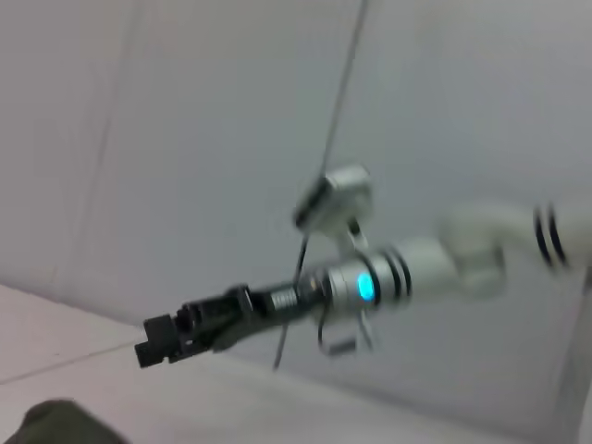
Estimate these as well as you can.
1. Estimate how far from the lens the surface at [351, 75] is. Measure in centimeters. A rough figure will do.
80cm
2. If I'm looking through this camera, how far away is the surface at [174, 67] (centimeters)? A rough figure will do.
86cm
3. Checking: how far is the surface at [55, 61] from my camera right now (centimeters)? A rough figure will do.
92cm
